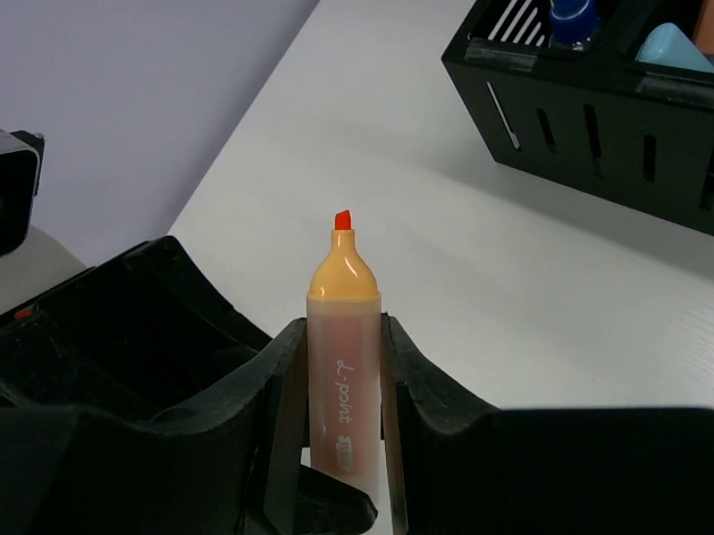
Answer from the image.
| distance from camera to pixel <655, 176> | 26 cm |
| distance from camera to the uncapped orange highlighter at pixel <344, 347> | 14 cm |
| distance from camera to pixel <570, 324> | 31 cm |
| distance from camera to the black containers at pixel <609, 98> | 22 cm |
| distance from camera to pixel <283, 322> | 44 cm |
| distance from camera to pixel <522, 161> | 34 cm |
